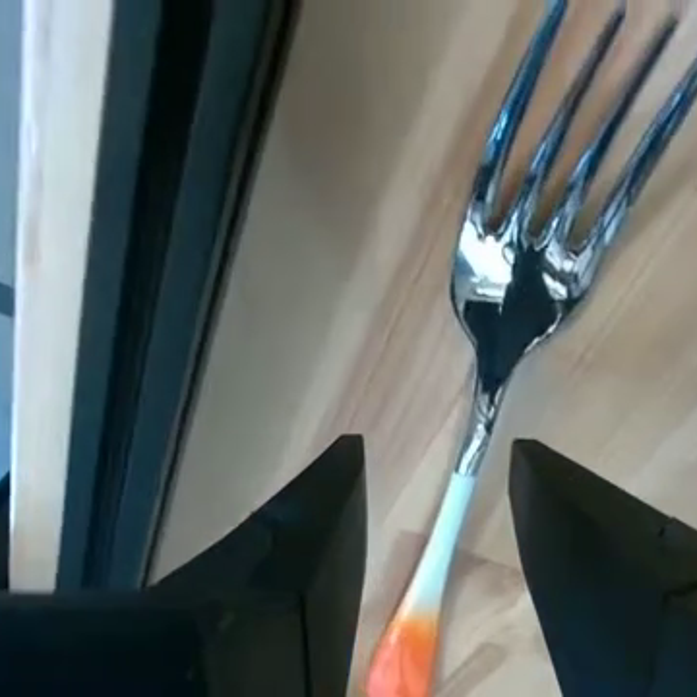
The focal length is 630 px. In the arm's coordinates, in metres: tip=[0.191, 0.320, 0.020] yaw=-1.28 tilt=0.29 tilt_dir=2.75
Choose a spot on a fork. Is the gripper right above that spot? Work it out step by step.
Fork: at (525, 273)
Going straight down, the gripper lands at: (453, 381)
Gap right in the picture ~ 0.012 m
Gap up in the picture ~ 0.026 m
Picture right, in the arm's axes = (cos(yaw), sin(yaw)) = (cos(-1.28), sin(-1.28)) = (0.287, -0.958)
Picture up, in the arm's axes = (-sin(yaw), cos(yaw)) = (0.958, 0.287)
Move = gap right * picture right + gap up * picture up = 0.012 * (0.287, -0.958) + 0.026 * (0.958, 0.287) = (0.028, -0.004) m
Target = tip + move = (0.191, 0.320) + (0.028, -0.004) = (0.219, 0.316) m
Distance to move = sqrt(0.028**2 + (-0.004)**2) = 0.028 m
Lined up (within 0.02 m)? 0.028 >= 0.02, so no
